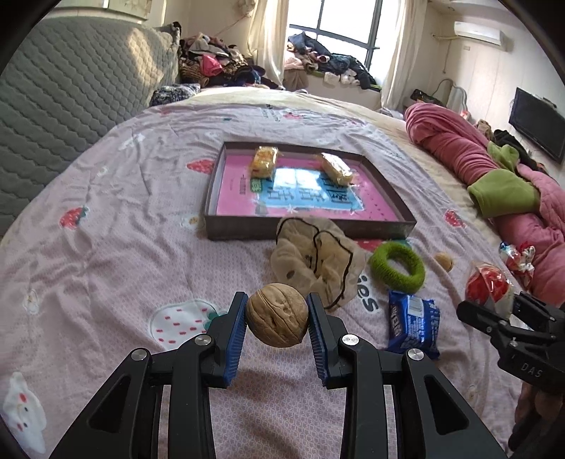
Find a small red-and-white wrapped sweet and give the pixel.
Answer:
[517,256]

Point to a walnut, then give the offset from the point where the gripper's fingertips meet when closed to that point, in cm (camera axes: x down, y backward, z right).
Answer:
(277, 315), offset (0.0, 3.1, -0.1)

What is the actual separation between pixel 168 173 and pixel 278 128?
331 millimetres

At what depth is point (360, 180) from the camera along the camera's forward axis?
404mm

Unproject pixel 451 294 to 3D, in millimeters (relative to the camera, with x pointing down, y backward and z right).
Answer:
(71, -217, 230)

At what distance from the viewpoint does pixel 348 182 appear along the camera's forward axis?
36.0 centimetres

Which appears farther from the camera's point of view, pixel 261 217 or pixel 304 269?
pixel 261 217

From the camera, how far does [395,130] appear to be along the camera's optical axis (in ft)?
3.061

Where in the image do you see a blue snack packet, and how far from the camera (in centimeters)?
[412, 323], 16.6 centimeters

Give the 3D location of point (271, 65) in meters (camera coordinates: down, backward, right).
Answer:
(-1.882, -1.770, -0.087)

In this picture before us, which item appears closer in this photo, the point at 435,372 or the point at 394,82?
the point at 435,372

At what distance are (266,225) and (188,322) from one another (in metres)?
0.137

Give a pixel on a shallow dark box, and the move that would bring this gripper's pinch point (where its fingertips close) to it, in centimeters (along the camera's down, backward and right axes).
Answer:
[250,227], offset (-5.1, -12.1, -3.3)

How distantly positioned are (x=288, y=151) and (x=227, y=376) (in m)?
0.426

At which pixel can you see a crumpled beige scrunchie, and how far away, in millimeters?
(314, 257), 212 millimeters

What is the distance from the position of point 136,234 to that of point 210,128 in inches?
15.07

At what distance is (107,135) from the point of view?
42.4 cm

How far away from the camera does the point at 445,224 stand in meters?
0.342

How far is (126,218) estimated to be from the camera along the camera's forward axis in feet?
0.803

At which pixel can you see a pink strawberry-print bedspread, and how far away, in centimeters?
(106,254), 19.6 centimeters

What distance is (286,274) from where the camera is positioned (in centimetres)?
19.7

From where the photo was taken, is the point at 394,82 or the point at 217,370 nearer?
the point at 217,370

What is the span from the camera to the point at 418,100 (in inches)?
81.29
